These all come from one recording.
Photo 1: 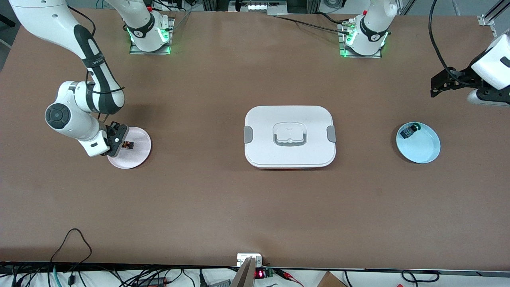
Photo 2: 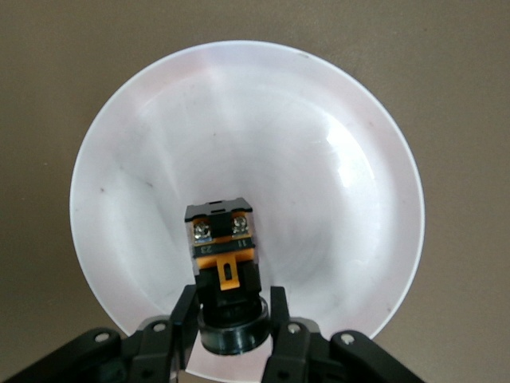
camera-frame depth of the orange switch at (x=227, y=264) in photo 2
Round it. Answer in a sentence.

The camera is 0.13 m from the orange switch at (x=227, y=264) in photo 2.

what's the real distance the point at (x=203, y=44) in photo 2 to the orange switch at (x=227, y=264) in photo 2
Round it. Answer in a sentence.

It's about 0.11 m.

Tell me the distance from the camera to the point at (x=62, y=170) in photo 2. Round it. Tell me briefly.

Roughly 0.18 m.

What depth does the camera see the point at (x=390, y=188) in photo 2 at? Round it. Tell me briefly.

About 0.16 m.

